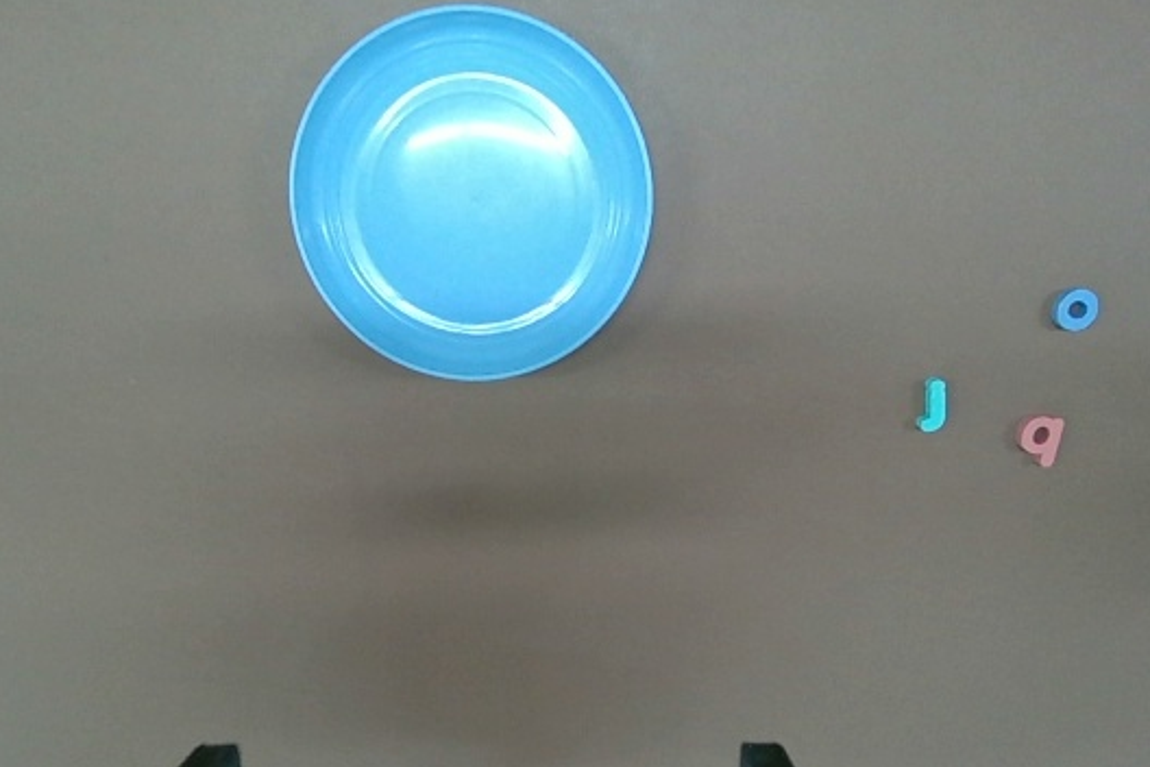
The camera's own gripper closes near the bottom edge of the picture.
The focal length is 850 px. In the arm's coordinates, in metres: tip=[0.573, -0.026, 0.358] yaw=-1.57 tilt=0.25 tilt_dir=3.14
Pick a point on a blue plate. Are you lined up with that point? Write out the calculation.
Blue plate: at (469, 171)
Where the gripper would land: (529, 353)
Gap right in the image ≈ -0.032 m
Gap up in the image ≈ 0.102 m
Image right, in the arm's axes = (cos(yaw), sin(yaw)) = (cos(-1.57), sin(-1.57)) = (0.001, -1.000)
Image up, in the arm's axes = (-sin(yaw), cos(yaw)) = (1.000, 0.001)
Move = gap right * image right + gap up * image up = -0.032 * (0.001, -1.000) + 0.102 * (1.000, 0.001) = (0.102, 0.032) m
New position = tip + move = (0.573, -0.026) + (0.102, 0.032) = (0.675, 0.006) m
Distance to move = sqrt(0.102^2 + 0.032^2) = 0.107 m
Lined up (within 0.02 m)? 0.107 >= 0.02, so no
